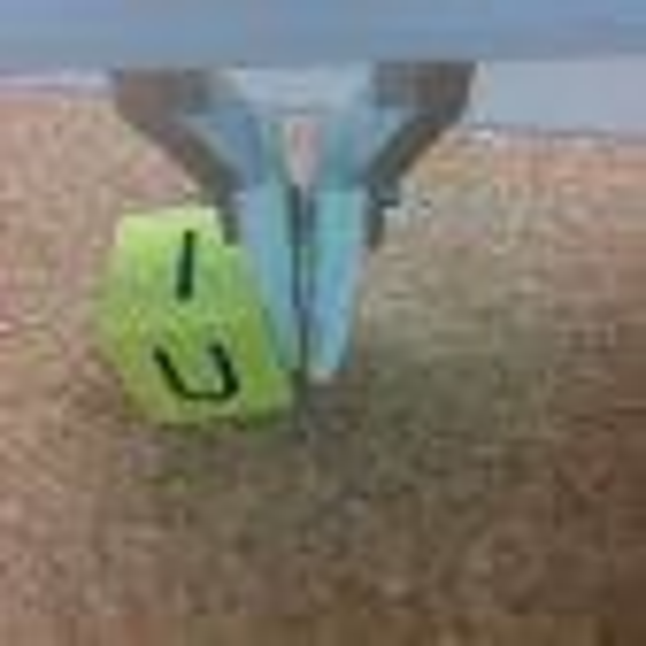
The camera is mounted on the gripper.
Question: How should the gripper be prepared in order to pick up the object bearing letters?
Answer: Open the jaws and align them around its sides.

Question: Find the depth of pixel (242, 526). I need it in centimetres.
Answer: 17.3

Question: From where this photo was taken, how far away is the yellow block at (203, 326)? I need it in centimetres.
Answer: 17.7

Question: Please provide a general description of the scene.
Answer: A two-jaw gripper extends from the top of the view with its pale jaws nearly closed. Immediately to the left of the jaws is a yellow-green block with dark markings, including one resembling the letter U. The block rests on a speckled brown surface, and no other loose objects are apparent.

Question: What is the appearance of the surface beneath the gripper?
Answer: Speckled brown, resembling cork

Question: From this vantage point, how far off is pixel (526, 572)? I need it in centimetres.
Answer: 16.4

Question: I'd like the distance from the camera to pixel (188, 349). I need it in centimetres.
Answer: 18.4

